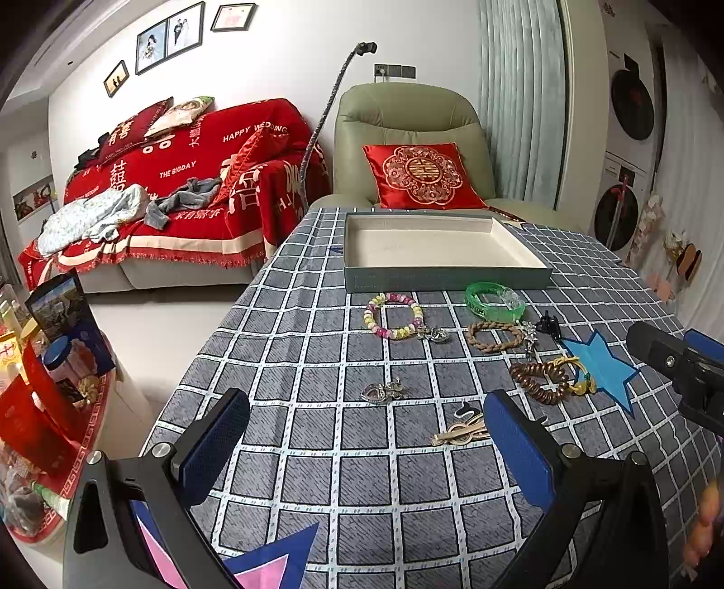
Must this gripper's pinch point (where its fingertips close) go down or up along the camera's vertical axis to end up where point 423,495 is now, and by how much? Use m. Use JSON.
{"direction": "down", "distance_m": 0.087}

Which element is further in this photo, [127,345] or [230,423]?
[127,345]

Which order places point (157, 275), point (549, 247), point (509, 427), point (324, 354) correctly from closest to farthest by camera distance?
1. point (509, 427)
2. point (324, 354)
3. point (549, 247)
4. point (157, 275)

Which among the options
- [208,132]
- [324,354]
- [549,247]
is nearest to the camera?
[324,354]

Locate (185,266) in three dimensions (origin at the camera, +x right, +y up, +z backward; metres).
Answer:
(-0.798, 0.192, -1.048)

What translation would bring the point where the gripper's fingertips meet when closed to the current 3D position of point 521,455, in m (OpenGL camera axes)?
(0.050, -0.012, 0.060)

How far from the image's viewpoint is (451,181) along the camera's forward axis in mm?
966

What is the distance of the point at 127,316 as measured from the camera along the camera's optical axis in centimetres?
115.9

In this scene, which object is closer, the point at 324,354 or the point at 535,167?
the point at 324,354

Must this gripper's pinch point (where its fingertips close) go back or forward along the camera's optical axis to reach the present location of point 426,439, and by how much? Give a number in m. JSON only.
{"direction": "forward", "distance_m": 0.056}

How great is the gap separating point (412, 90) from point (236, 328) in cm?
137.4

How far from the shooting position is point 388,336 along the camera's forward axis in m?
0.271

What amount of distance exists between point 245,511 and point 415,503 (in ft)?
0.370

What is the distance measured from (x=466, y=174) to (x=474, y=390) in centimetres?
109.4

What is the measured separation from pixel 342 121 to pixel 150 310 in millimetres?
1402

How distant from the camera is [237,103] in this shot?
1339 mm

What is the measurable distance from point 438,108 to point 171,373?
168.8 centimetres

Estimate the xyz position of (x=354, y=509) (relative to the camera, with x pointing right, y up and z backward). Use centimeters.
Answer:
(-0.7, -12.7, -14.5)

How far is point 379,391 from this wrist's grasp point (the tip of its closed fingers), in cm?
9.5

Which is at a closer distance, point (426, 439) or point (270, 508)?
point (270, 508)

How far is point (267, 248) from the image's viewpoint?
3.123ft

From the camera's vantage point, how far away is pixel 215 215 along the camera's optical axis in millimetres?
958

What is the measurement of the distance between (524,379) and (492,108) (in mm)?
1662

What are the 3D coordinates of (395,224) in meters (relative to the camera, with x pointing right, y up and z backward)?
(0.056, 0.158, -0.497)

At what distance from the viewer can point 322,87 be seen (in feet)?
4.346

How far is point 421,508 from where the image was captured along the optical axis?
0.143 m

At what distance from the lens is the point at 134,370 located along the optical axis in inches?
35.16
